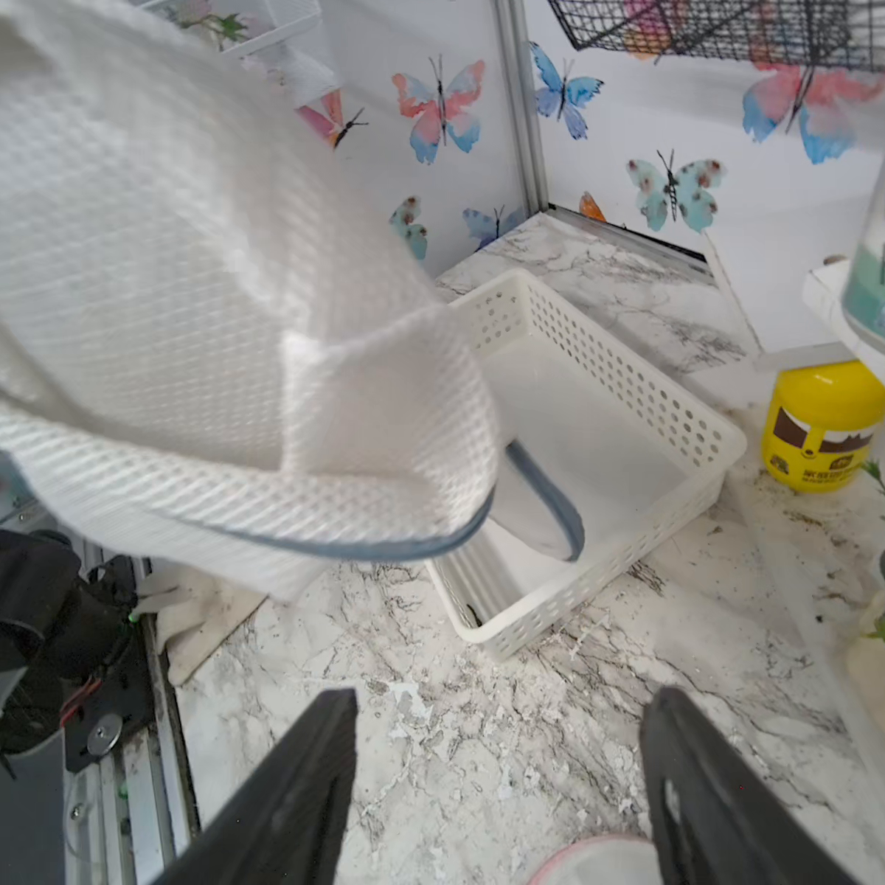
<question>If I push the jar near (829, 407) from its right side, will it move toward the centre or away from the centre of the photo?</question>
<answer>toward the centre</answer>
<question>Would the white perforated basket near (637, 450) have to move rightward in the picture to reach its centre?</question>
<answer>no</answer>
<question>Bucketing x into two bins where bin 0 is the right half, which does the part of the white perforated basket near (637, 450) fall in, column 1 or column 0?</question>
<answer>column 0</answer>
